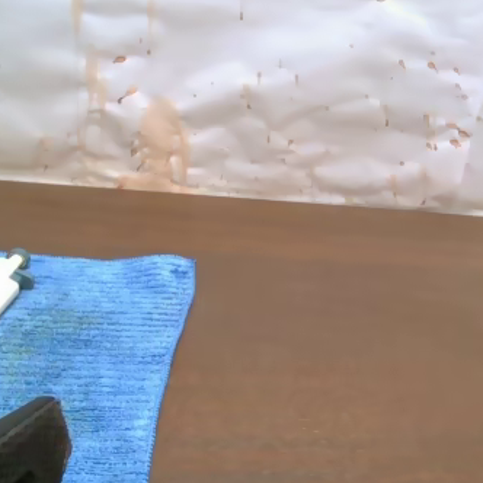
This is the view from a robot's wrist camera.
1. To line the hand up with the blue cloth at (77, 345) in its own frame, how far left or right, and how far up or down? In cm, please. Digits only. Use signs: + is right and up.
[-15.7, -13.9]
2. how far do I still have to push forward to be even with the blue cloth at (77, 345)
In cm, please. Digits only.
19.5
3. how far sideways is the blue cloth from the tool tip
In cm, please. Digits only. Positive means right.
-15.7
